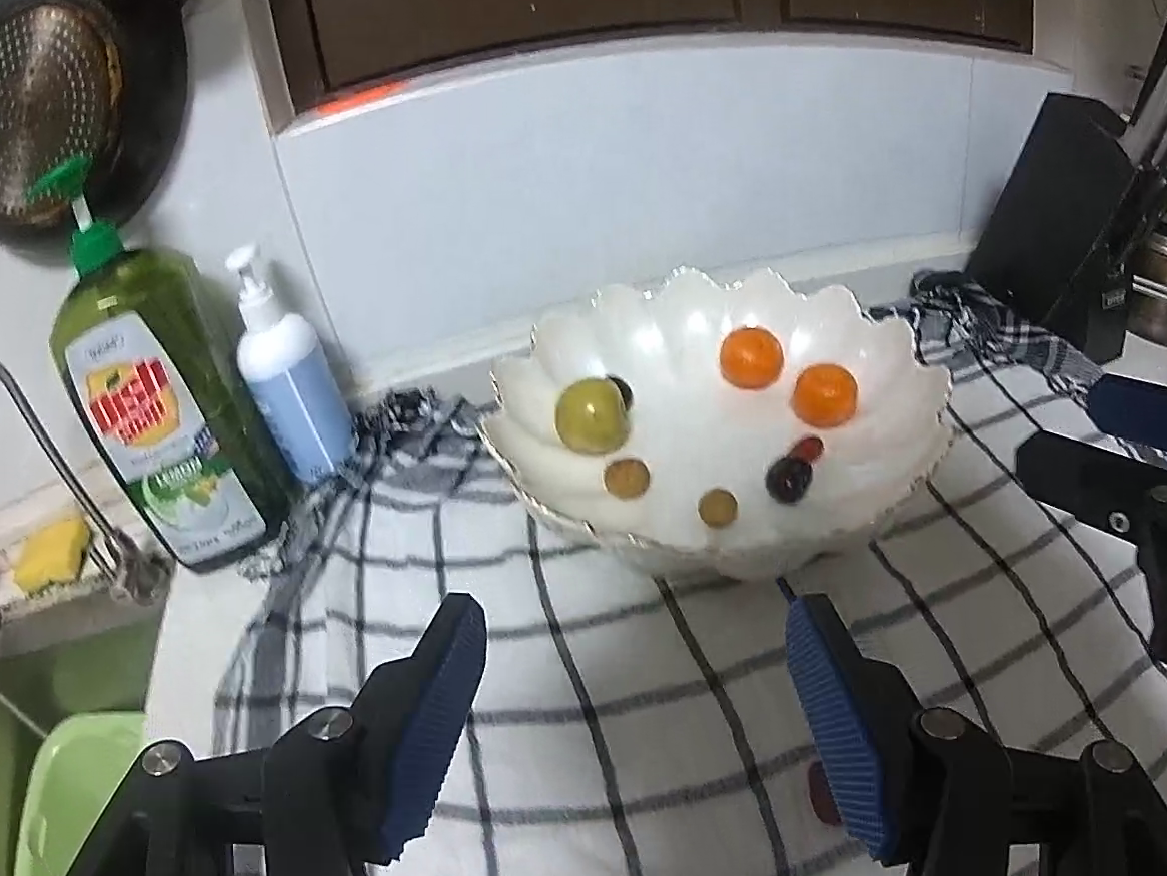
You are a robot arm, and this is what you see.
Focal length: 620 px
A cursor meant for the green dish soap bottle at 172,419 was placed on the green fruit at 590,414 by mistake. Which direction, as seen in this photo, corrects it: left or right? Left.
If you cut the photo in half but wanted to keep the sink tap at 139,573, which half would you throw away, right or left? Right.
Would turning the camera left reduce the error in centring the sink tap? Yes.
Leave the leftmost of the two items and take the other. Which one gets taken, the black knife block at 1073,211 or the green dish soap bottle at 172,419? The black knife block.
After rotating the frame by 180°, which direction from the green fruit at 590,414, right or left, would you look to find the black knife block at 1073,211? Left.
